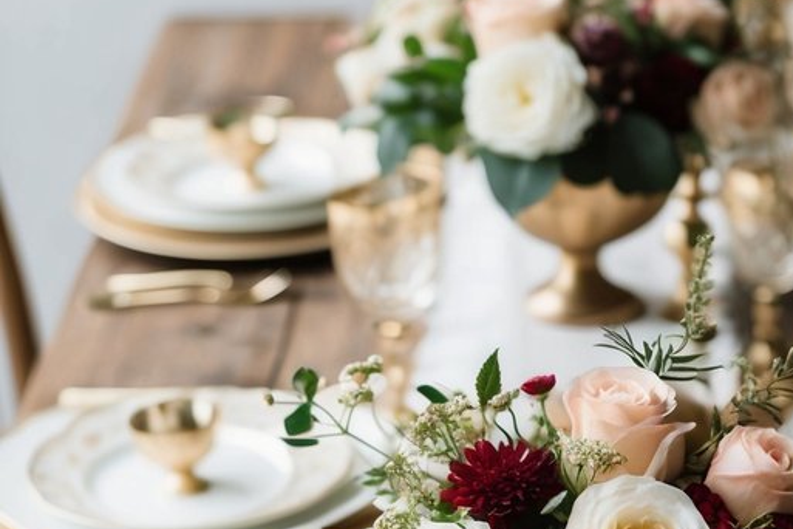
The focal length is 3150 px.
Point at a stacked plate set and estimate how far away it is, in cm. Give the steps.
Pixel: (220, 194)
Edges: (74, 204), (374, 175)
Size in the image = √((374 - 74)² + (204 - 175)²) = 301 px
True size ≈ 26.7 cm
Distance = focal length × true size / size in the image = 3150 × 26.7 / 301 = 279.4 cm
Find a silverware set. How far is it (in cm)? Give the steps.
Pixel: (190, 288)
Edges: (91, 297), (291, 285)
Size in the image = √((291 - 91)² + (297 - 285)²) = 200 px
True size ≈ 17.0 cm
Distance = focal length × true size / size in the image = 3150 × 17.0 / 200 = 267.8 cm
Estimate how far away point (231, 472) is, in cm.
233.8
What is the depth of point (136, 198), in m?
2.794
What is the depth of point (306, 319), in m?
2.632
